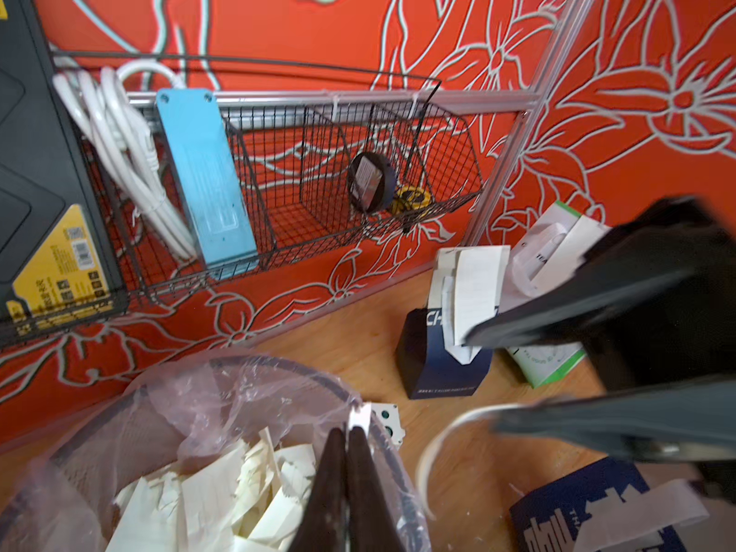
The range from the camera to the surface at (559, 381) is 653 millimetres.
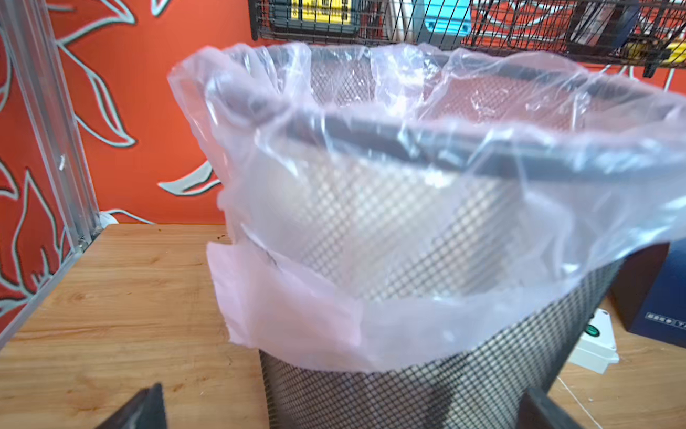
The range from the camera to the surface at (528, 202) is 93 millimetres.
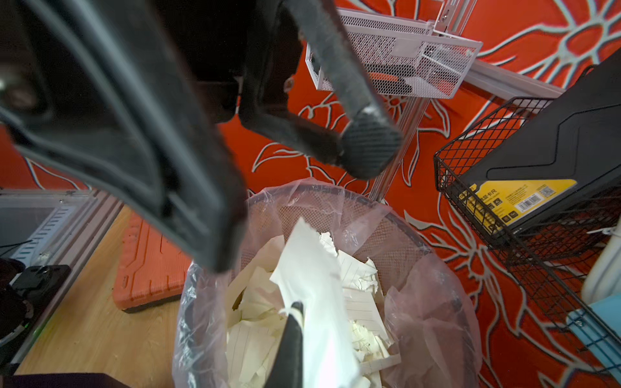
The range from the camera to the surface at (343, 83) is 68 millimetres.
